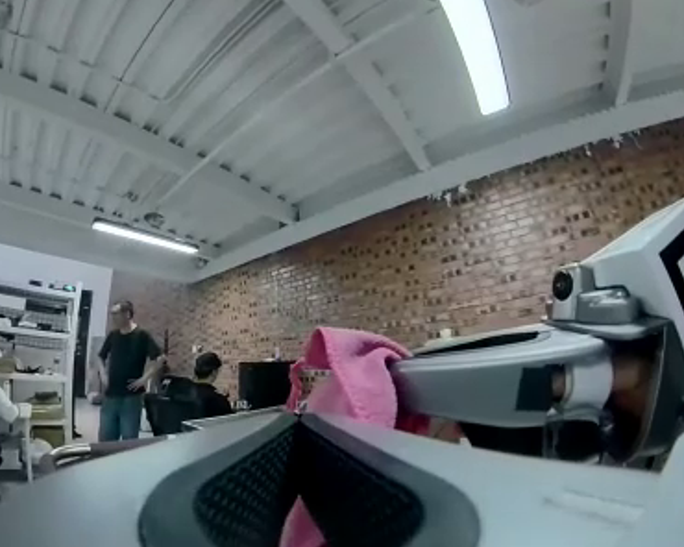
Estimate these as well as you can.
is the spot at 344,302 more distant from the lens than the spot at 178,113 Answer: yes
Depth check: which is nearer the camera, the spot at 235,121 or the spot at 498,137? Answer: spot at 235,121
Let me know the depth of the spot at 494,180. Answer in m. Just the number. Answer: 2.63
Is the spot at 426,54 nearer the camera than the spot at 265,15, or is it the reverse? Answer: spot at 265,15
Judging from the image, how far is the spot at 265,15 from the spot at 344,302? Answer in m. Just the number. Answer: 2.64
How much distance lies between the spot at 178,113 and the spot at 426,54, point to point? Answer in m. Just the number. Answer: 2.09
